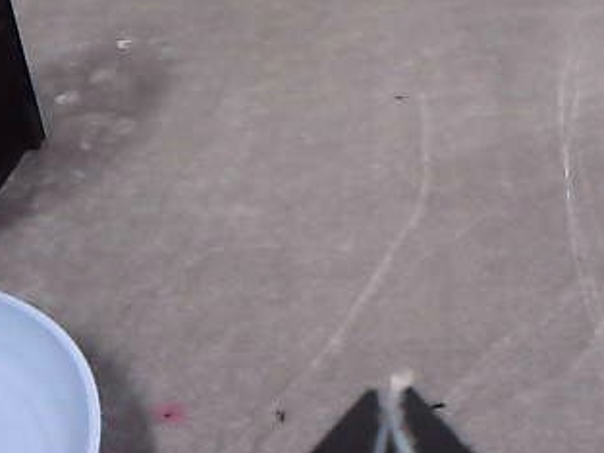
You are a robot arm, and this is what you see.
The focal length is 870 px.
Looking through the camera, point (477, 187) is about 41 cm away.
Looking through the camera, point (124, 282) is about 36 cm away.
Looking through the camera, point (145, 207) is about 41 cm away.
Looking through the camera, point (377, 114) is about 47 cm away.
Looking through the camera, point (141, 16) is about 61 cm away.
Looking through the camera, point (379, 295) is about 34 cm away.
